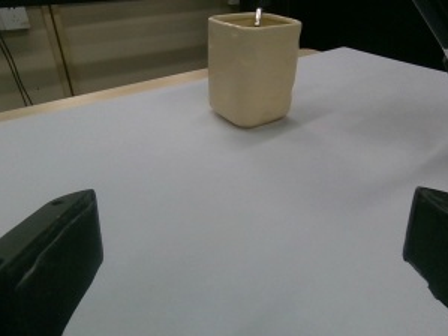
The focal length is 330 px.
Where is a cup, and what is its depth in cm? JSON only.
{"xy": [252, 66], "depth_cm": 32.6}
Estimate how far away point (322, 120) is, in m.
0.398
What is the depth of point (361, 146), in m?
0.348
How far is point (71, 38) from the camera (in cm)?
135.5
